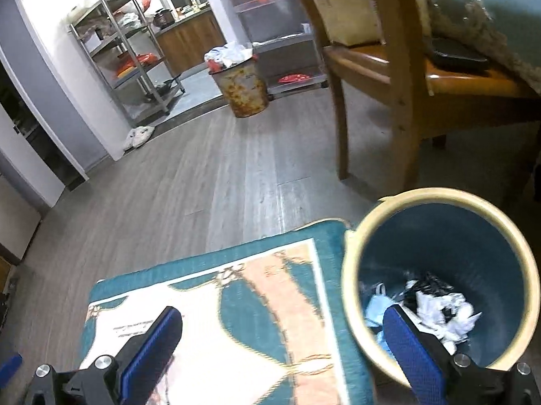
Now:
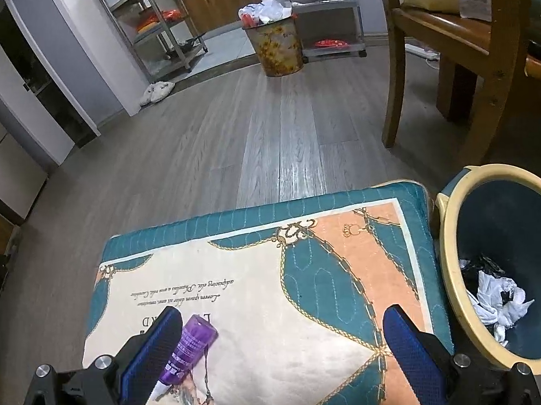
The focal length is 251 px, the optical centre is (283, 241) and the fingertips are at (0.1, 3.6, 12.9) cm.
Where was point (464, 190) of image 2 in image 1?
[372, 223]
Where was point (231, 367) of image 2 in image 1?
[184, 383]
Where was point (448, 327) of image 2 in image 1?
[355, 350]
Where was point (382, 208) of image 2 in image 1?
[298, 249]
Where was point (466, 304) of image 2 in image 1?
[360, 330]
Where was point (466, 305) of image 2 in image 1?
[361, 330]
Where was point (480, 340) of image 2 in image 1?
[377, 362]
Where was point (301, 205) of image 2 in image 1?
[235, 252]
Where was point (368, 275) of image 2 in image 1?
[282, 308]
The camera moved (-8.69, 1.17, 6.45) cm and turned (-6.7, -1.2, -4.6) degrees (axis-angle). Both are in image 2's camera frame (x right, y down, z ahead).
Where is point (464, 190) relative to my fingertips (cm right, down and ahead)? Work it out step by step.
Match in image 1: (372, 223)
Lens distortion: too large to triangulate
Depth ≈ 22.6 cm
Right of the camera ≈ 20.6 cm
Down from the camera ≈ -5.7 cm
From the fingertips = (right, down, depth) - fingertips = (20.6, -5.7, 22.6) - (0.1, 3.6, 12.9) = (20.5, -9.3, 9.7) cm
Is that point where the fingertips would close? no
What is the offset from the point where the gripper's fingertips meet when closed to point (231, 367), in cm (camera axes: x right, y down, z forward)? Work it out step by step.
Match in image 1: (184, 383)
Lens distortion: too large to triangulate
Depth ≈ 24.0 cm
Right of the camera ≈ -5.6 cm
Down from the camera ≈ 13.6 cm
From the fingertips = (right, down, depth) - fingertips = (-5.6, 13.6, 24.0) - (0.1, 3.6, 12.9) = (-5.7, 10.0, 11.1) cm
Is that point where the fingertips would close? no
